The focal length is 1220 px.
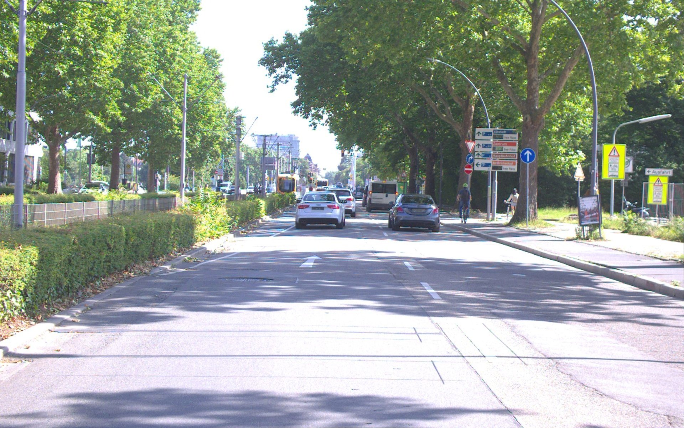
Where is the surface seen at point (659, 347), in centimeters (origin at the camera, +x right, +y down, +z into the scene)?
(323, 138, 1231)

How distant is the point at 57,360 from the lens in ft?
33.8

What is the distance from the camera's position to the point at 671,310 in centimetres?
1655

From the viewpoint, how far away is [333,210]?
148 ft

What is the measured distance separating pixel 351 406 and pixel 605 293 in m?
11.3

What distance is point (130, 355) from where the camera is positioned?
10.6m

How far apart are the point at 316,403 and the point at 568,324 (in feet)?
20.2

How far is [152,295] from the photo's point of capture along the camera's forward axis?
15503 millimetres

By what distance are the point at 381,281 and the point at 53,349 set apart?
28.2 ft

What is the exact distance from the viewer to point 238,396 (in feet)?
28.5

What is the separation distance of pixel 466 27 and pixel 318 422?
42085mm

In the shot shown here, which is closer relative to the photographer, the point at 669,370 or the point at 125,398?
the point at 125,398

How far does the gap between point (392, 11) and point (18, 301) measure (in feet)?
118

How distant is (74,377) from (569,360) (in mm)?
4418

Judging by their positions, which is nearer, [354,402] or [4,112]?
[354,402]

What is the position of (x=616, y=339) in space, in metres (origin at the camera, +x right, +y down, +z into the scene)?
(2.87, 1.34, 12.64)

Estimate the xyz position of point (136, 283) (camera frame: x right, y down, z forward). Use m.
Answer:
(-2.86, 1.03, 17.15)

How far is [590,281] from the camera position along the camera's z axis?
21.7 m

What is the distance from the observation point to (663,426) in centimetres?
804

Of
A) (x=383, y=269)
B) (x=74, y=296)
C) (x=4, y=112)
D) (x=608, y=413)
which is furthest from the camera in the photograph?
(x=4, y=112)

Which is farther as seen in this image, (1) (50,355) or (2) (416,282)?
(2) (416,282)

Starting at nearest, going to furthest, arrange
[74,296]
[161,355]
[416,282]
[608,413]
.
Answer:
[608,413], [161,355], [74,296], [416,282]

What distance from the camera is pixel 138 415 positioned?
785 centimetres
